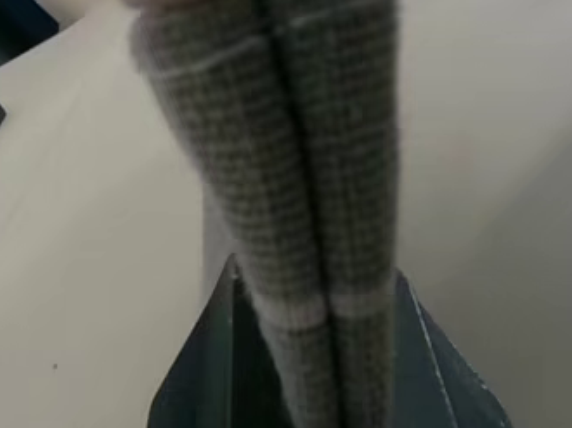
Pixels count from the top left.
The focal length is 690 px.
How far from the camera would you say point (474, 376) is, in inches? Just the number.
2.7
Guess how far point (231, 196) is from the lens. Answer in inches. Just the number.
2.3
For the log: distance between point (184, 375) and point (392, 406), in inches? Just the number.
0.8
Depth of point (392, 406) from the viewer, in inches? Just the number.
2.5
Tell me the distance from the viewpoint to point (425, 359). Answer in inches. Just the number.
2.7
